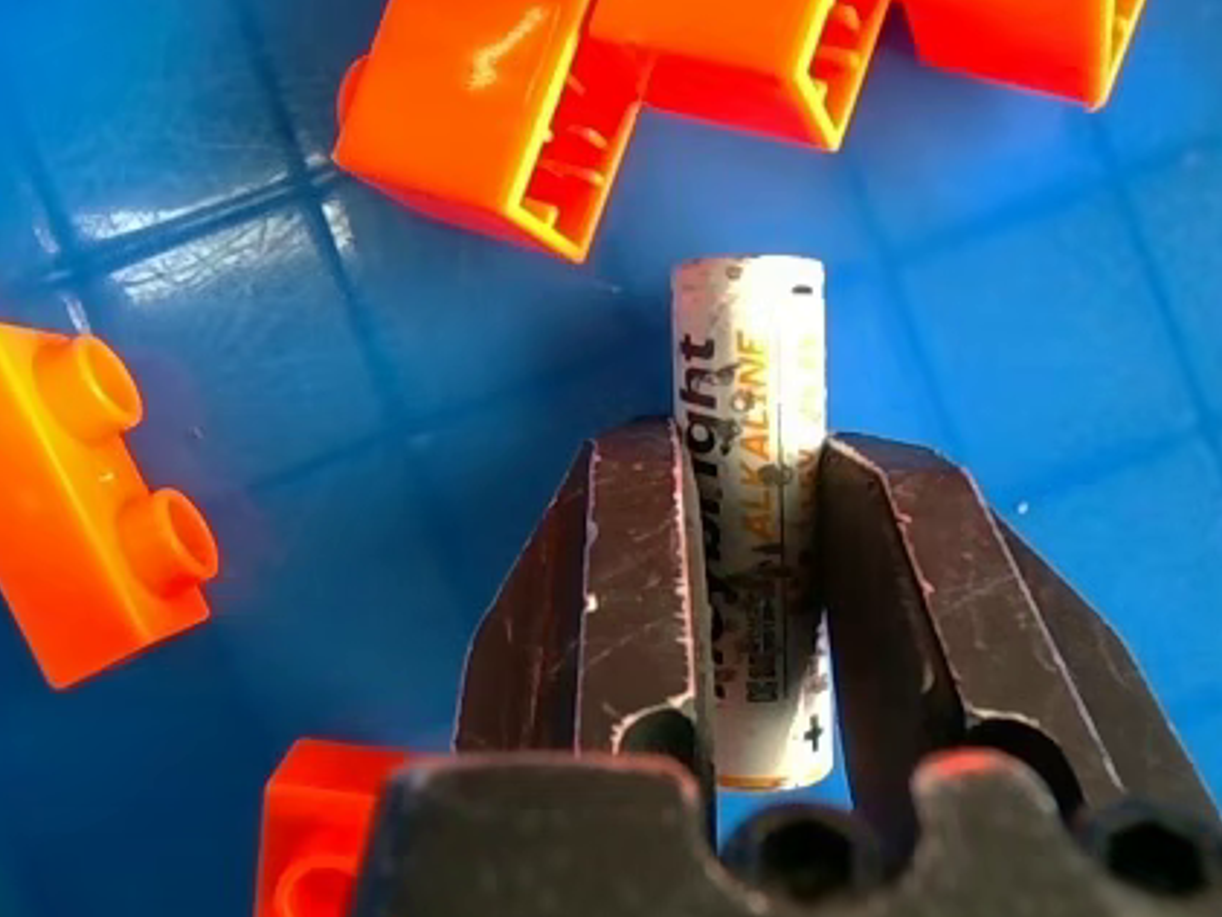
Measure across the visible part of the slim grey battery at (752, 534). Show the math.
Physical size ≈ 4.8 cm
Edges: (746, 259), (759, 787)
Size in pixels = √((759 − 746)² + (787 − 259)²) = 528 px
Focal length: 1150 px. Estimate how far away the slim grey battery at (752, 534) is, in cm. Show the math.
Distance = focal length × physical size ÷ size in pixels = 1150 × 4.8 ÷ 528 = 10.5 cm
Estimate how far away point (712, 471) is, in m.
0.101
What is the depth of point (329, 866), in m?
0.090
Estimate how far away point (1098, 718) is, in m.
0.066
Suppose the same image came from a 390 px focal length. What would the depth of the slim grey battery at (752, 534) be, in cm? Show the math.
Distance = focal length × physical size ÷ size in pixels = 390 × 4.8 ÷ 528 = 3.5 cm
